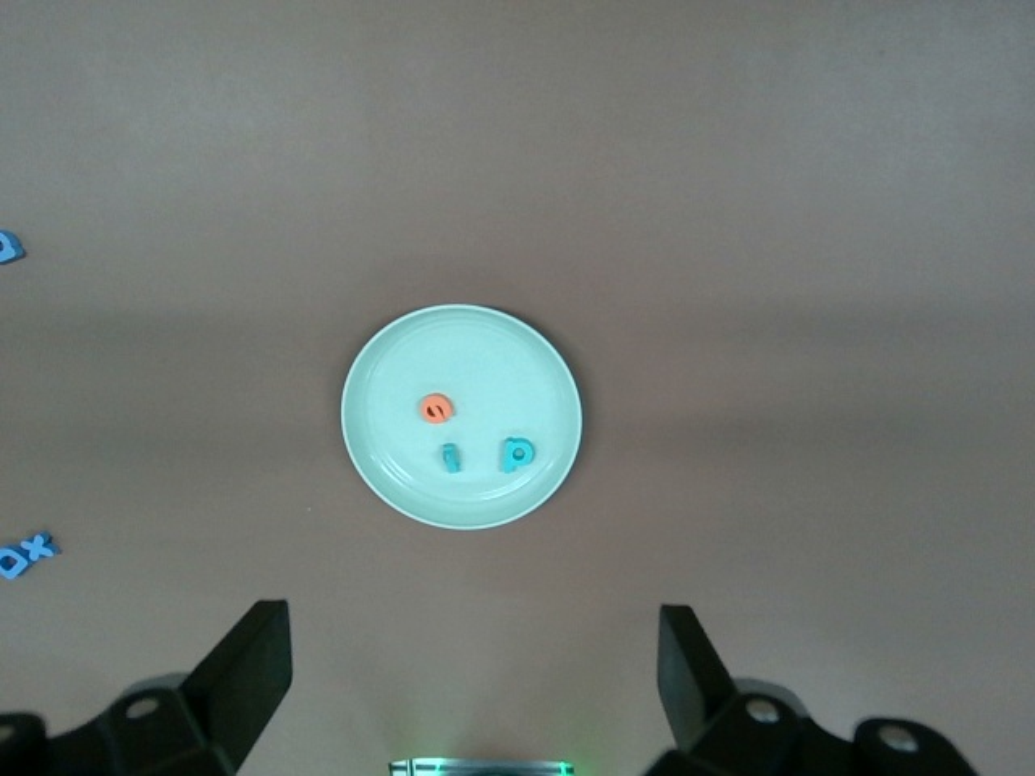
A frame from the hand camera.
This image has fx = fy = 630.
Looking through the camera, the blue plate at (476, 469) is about 21.7 inches away.
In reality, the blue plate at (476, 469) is 7.8 inches wide.
